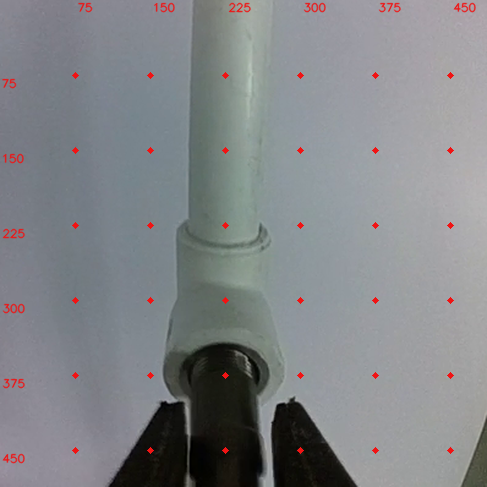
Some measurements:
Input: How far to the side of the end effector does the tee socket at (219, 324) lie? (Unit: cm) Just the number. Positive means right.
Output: -0.5
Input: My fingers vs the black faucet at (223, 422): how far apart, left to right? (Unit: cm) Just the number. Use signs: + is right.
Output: -0.3
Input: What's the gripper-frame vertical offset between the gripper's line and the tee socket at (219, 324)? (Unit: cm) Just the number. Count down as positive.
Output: -0.5
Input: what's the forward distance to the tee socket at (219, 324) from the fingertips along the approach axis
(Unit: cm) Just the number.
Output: 3.0
